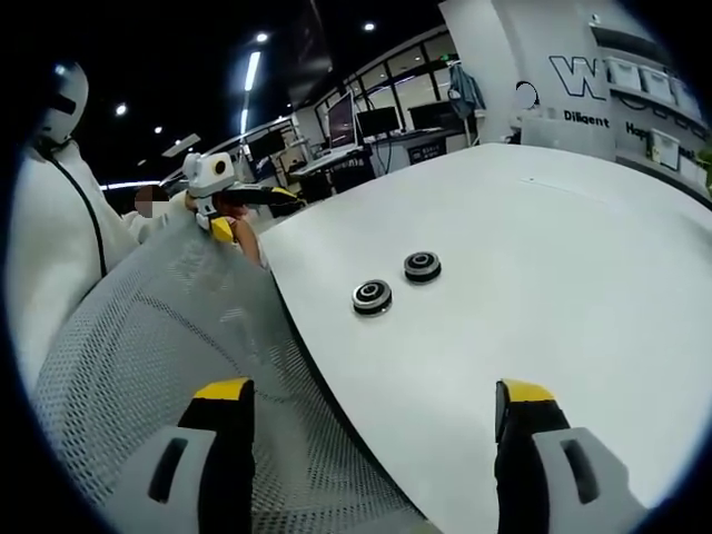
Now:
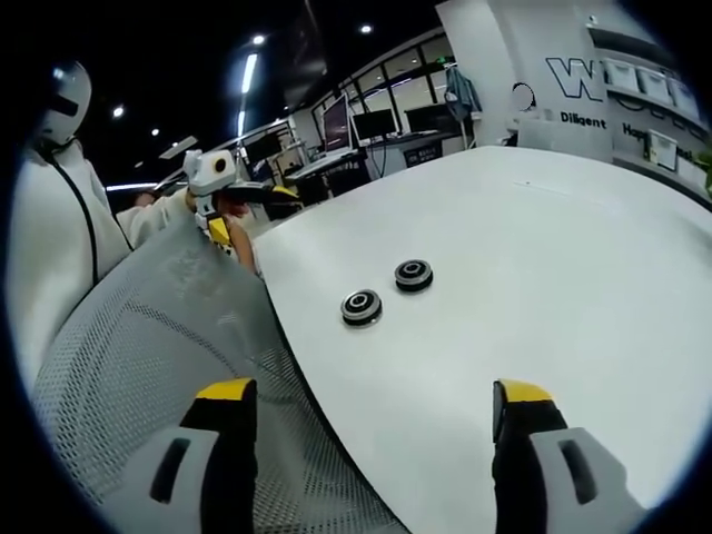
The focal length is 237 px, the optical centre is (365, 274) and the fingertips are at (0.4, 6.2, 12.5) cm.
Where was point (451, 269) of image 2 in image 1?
[457, 263]
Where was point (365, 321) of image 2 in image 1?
[376, 310]
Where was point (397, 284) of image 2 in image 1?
[406, 274]
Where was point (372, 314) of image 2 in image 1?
[382, 303]
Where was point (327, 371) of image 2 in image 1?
[338, 359]
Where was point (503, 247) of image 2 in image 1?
[507, 241]
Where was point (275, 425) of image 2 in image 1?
[278, 421]
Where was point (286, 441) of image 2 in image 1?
[293, 433]
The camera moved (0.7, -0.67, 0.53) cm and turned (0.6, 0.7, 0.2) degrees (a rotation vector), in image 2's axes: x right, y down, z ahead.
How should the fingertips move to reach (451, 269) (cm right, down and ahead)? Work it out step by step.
Same point in image 1: (457, 263)
Lens distortion: small
Corrected for the turn = (457, 263) rotated by (-0.6, -0.7, -0.2) degrees = (454, 265)
Parallax in y = 265 − 269 = -4 px, too small to triangulate
Estimated depth ≈ 27.3 cm
Right of the camera ≈ 10.3 cm
Down from the camera ≈ -0.5 cm
Offset = (right, down, depth) − fingertips = (10.3, -0.5, 27.3) − (0.4, 6.2, 12.5) = (9.9, -6.7, 14.8) cm
If I closed now, would that point be between the fingertips? no
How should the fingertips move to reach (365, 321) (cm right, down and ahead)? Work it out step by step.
Same point in image 1: (376, 310)
Lens distortion: small
Corrected for the turn = (376, 310) rotated by (-0.6, -0.7, -0.2) degrees = (373, 312)
Parallax in y = 312 − 321 = -9 px, too small to triangulate
Estimated depth ≈ 23.1 cm
Right of the camera = (x − centre x) × depth / focal length = (365 − 365) × 23.1 / 237 = 0.0 cm
Down from the camera = (y − centre y) × depth / focal length = (321 − 274) × 23.1 / 237 = 4.6 cm
Offset = (right, down, depth) − fingertips = (0.0, 4.6, 23.1) − (0.4, 6.2, 12.5) = (-0.4, -1.6, 10.6) cm
If I closed now, would that point be between the fingertips? no
